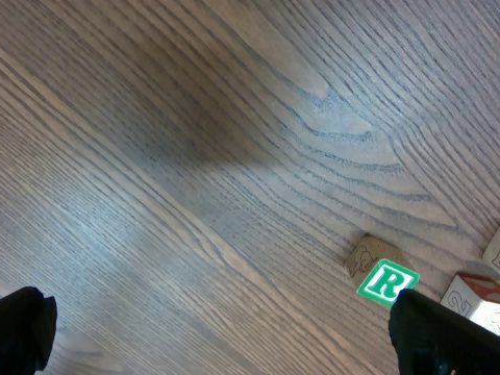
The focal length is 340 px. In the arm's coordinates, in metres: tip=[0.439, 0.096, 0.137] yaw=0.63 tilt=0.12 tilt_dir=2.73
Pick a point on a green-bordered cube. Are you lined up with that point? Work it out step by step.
Green-bordered cube: pixel (381, 272)
Going straight down, the gripper lands at: (223, 165)
Offset right in the picture ≈ 0.104 m
Offset up in the picture ≈ -0.058 m
Picture right, in the arm's axes = (cos(yaw), sin(yaw)) = (cos(0.63), sin(0.63)) = (0.808, 0.589)
Picture up, in the arm's axes = (-sin(yaw), cos(yaw)) = (-0.589, 0.808)
Move = offset right × picture right + offset up × picture up = 0.104 × (0.808, 0.589) + (-0.058) × (-0.589, 0.808) = (0.118, 0.014) m
New position = tip + move = (0.439, 0.096) + (0.118, 0.014) = (0.557, 0.110) m
Distance to move = √(0.118² + 0.014²) = 0.119 m
Lined up (within 0.02 m)? 0.119 ≥ 0.02, so no
